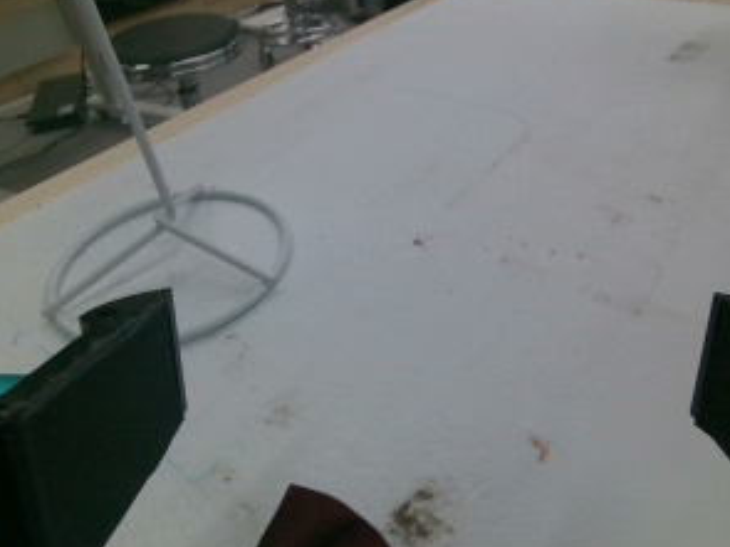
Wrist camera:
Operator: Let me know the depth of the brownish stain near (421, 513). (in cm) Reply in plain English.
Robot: From where the picture was taken, the brownish stain near (421, 513) is about 19cm away.
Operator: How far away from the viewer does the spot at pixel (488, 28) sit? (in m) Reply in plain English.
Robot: The camera is separated from the spot at pixel (488, 28) by 0.56m.
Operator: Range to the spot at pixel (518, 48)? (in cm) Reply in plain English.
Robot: From the lens, the spot at pixel (518, 48) is about 51cm away.
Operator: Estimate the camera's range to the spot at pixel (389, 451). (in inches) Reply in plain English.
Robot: Seen from the camera, the spot at pixel (389, 451) lies at a depth of 8in.
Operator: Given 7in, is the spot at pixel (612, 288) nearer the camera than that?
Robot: No
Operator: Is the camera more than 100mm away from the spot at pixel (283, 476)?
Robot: Yes
